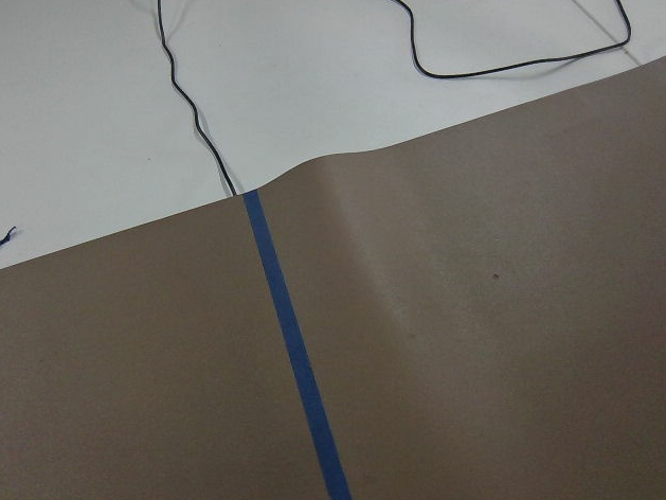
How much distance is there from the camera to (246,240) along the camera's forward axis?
1.031ft

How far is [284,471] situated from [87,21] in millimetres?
642

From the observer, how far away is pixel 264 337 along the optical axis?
28.0 cm

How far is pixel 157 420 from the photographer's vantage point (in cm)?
26.4

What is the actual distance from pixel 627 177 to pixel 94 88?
0.549m

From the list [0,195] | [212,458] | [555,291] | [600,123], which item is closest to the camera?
[212,458]

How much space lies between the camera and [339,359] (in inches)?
10.56

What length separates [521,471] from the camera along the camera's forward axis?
23.2cm

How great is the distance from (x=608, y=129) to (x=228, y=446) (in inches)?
12.19

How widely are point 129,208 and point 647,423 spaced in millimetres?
441

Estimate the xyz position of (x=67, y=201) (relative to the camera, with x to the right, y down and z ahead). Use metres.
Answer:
(-0.263, -0.048, 0.488)

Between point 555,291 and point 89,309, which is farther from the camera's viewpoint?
point 89,309

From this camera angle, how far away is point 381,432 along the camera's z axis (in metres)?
0.247

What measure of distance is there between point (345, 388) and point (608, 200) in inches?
7.76

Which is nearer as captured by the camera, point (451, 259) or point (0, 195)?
point (451, 259)

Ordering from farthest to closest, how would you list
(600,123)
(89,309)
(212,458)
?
1. (600,123)
2. (89,309)
3. (212,458)

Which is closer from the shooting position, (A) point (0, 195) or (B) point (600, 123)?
(B) point (600, 123)

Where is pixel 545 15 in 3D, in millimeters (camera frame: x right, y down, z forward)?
(242, -267, 559)

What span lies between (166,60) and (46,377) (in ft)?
1.394

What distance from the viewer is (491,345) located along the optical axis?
0.867 feet

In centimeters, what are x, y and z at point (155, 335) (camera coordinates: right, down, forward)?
(-10.4, 5.0, 28.9)

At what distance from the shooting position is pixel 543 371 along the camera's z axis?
0.254m

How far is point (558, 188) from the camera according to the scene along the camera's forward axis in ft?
1.021
